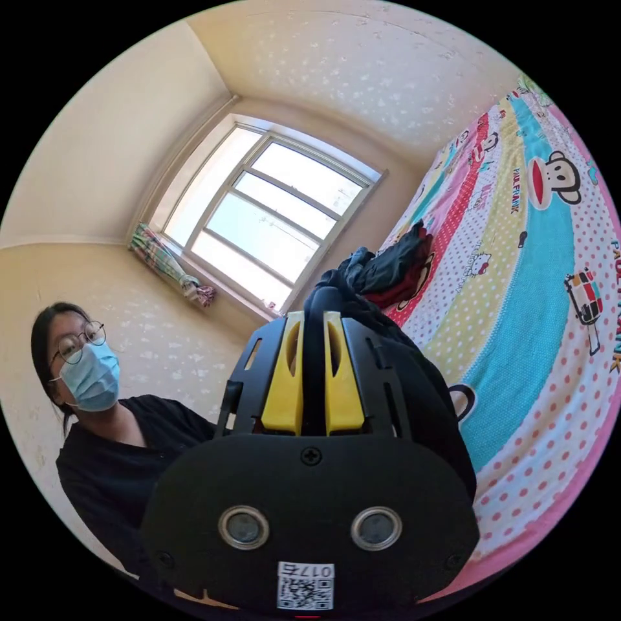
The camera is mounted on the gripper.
| more distant of the point at column 447, row 281 / the point at column 260, row 284 | The point at column 260, row 284 |
| point-to-point distance the point at column 252, row 255–the point at column 447, row 281 | 5.0 feet |
| farther target (the point at column 441, row 182, the point at column 252, row 255) | The point at column 252, row 255 |
